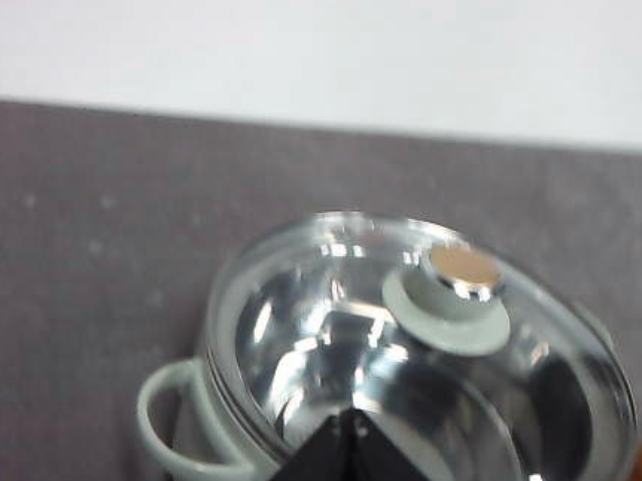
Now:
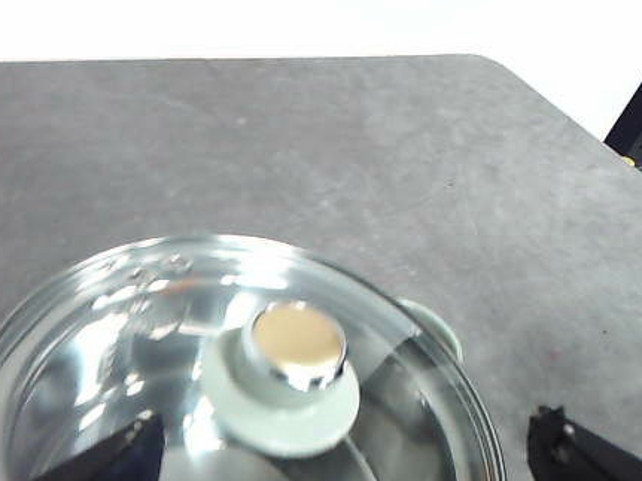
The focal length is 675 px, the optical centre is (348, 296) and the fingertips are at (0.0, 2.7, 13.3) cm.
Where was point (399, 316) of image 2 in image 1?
[549, 299]
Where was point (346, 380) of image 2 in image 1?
[498, 312]
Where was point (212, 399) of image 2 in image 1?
[392, 310]
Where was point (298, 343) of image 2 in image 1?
[463, 269]
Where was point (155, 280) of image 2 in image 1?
[354, 244]
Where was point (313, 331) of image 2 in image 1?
[476, 265]
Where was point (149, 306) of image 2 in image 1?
[346, 266]
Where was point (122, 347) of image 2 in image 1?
[323, 302]
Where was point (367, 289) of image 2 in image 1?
[524, 275]
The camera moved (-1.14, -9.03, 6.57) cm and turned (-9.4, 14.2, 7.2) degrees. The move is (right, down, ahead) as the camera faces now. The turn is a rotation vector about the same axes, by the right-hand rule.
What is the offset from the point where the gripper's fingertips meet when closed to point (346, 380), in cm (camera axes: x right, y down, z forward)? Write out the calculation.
Same point in image 1: (498, 312)
Lens distortion: small
With the camera's turn undone = (498, 312) rotated by (9.4, -14.2, -7.2) degrees = (323, 193)
Disparity in y = 193 − 380 = -187 px
Pixels from centre = 193 − 296 = -103 px
Depth = (focal length × move down − pixels from centre × move ahead) / disparity = (675 × (-9.03) − (-103) × 6.57) / (-187) = (-6095.25 − (-676.71)) / (-187) = -5418.54 / (-187) = 29.0 cm
Right of the camera = (x − centre x) × depth / focal length = (346 − 348) × 29.0 / 675 = -0.1 cm
Down from the camera = (y − centre y) × depth / focal length = (380 − 296) × 29.0 / 675 = 3.6 cm
Offset = (right, down, depth) − fingertips = (-0.1, 3.6, 29.0) − (0.0, 2.7, 13.3) = (-0.1, 0.9, 15.7) cm
Would closing now pinch that exact spot? no
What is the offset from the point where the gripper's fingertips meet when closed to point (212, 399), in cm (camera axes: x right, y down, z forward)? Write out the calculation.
Same point in image 1: (392, 310)
Lens distortion: small
With the camera's turn undone = (392, 310) rotated by (9.4, -14.2, -7.2) degrees = (217, 203)
Disparity in y = 203 − 399 = -196 px
Pixels from centre = 203 − 296 = -93 px
Depth = (focal length × move down − pixels from centre × move ahead) / disparity = (675 × (-9.03) − (-93) × 6.57) / (-196) = (-6095.25 − (-611.01)) / (-196) = -5484.24 / (-196) = 28.0 cm
Right of the camera = (x − centre x) × depth / focal length = (212 − 348) × 28.0 / 675 = -5.6 cm
Down from the camera = (y − centre y) × depth / focal length = (399 − 296) × 28.0 / 675 = 4.3 cm
Offset = (right, down, depth) − fingertips = (-5.6, 4.3, 28.0) − (0.0, 2.7, 13.3) = (-5.6, 1.6, 14.7) cm
Would closing now pinch that exact spot? no
